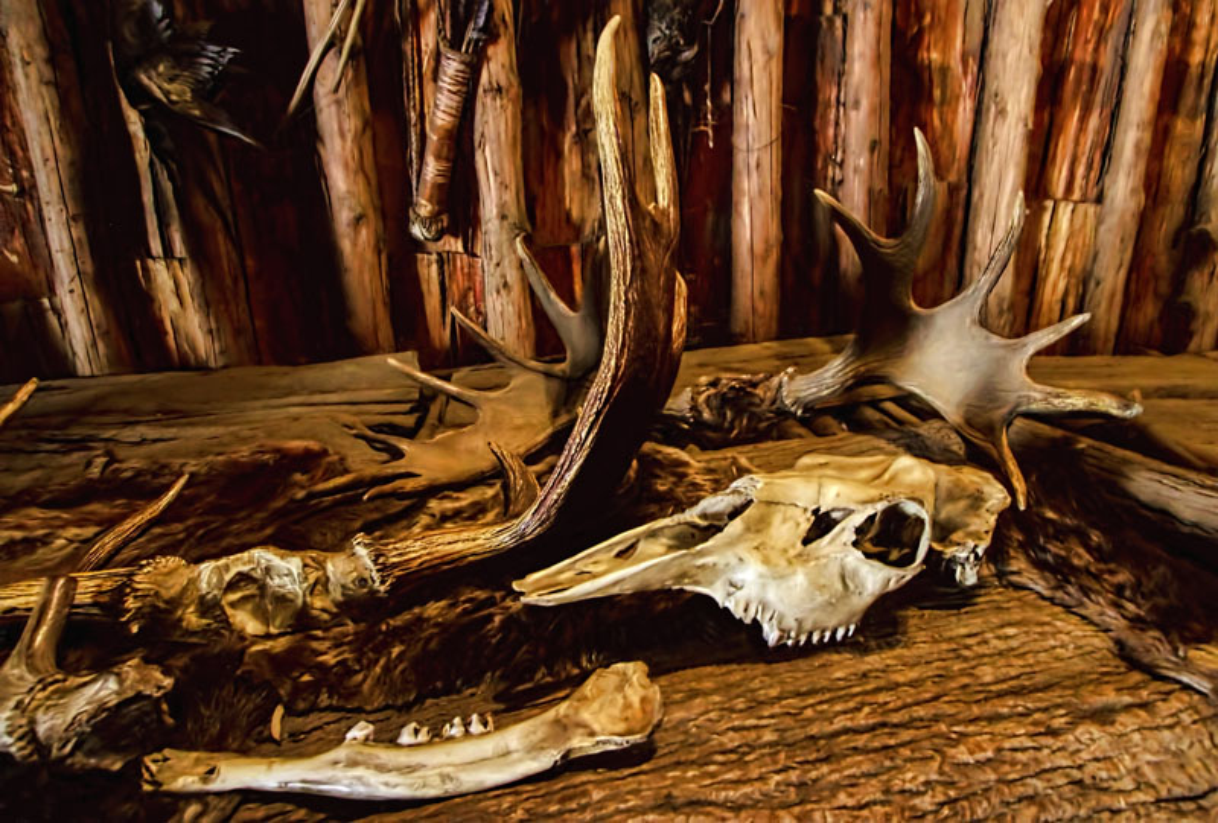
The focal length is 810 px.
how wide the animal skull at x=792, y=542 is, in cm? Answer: 14.0 cm
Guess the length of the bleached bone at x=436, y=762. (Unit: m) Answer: 0.348 m
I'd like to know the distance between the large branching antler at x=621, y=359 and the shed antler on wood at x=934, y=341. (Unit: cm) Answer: 42.9 cm
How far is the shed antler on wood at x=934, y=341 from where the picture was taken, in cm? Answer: 87.2 cm
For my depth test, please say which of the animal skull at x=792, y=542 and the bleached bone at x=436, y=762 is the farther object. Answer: the animal skull
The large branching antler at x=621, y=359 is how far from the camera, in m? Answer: 0.612 m
